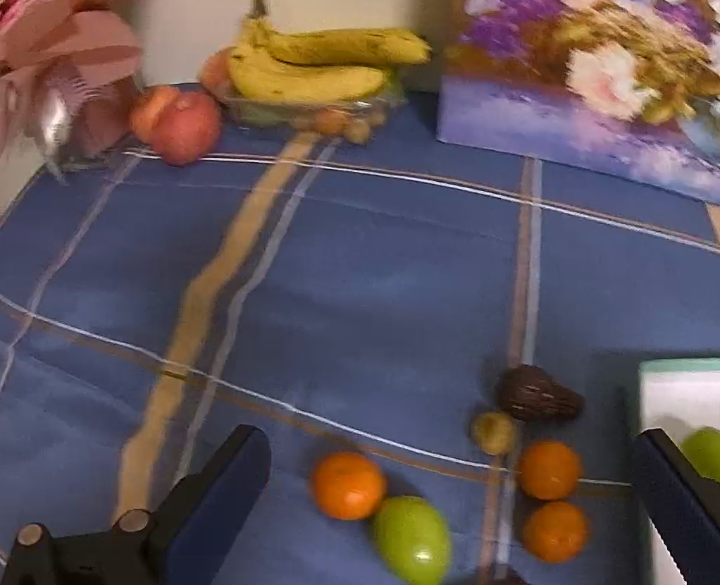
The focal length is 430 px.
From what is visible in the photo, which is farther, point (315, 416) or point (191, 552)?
point (315, 416)

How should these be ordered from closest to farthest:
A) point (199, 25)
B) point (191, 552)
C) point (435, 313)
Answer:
1. point (191, 552)
2. point (435, 313)
3. point (199, 25)

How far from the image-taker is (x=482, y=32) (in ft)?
1.017

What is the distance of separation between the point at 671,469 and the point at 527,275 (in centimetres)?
23.3

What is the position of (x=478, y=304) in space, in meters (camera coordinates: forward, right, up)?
(0.283, 0.080, -0.008)

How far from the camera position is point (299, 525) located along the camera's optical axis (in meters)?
0.215

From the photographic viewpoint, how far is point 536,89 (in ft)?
1.071

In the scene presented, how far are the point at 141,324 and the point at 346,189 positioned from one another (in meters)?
0.199

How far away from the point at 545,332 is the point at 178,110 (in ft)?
1.272

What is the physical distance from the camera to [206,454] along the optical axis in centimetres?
24.2

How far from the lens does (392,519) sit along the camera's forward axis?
18.9 cm

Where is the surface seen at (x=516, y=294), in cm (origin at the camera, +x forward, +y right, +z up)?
(28.4, 10.7, -0.1)

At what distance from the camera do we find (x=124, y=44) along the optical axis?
288 millimetres

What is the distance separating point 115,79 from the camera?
29.7 cm

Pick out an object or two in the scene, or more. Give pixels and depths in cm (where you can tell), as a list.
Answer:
- wrapped bouquet (52, 39)
- red apple (179, 123): 37.6 cm
- counter (334, 299): 29.6 cm
- flower painting (686, 32): 23.6 cm

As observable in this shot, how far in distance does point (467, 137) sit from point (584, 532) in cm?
34.1

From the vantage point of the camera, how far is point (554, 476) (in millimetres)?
192

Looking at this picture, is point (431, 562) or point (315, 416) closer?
point (431, 562)
